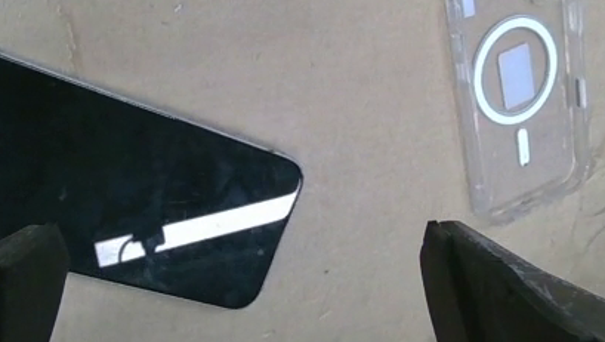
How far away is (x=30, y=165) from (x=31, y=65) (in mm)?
36

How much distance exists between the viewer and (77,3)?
224 mm

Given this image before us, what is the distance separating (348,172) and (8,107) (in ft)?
0.49

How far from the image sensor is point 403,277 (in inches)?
12.88

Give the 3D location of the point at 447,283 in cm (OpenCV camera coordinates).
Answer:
(3.1, 2.3, 13.7)

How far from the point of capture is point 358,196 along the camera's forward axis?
301 millimetres

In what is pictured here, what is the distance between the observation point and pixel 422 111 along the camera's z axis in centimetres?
30.6

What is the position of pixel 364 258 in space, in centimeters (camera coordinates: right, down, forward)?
(3.0, 4.2, 31.3)

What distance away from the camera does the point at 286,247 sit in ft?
0.96

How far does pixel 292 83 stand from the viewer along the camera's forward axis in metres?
0.27

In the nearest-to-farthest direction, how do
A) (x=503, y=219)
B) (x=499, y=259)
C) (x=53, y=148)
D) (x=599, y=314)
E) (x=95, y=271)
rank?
(x=599, y=314) < (x=499, y=259) < (x=53, y=148) < (x=95, y=271) < (x=503, y=219)

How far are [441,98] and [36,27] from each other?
185mm

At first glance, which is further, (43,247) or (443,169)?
(443,169)

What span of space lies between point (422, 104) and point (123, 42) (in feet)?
0.47

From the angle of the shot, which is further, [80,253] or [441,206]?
[441,206]

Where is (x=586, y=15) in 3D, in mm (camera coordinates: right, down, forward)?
(151, -83, 337)

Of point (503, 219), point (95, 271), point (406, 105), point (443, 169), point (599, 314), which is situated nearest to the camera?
point (599, 314)

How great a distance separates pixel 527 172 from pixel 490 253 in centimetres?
24.7

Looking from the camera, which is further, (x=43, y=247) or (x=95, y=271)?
(x=95, y=271)

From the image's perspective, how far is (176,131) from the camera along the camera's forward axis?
0.25 metres

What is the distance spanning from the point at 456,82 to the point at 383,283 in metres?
0.10

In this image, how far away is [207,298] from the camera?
0.897ft

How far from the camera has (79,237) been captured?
241mm
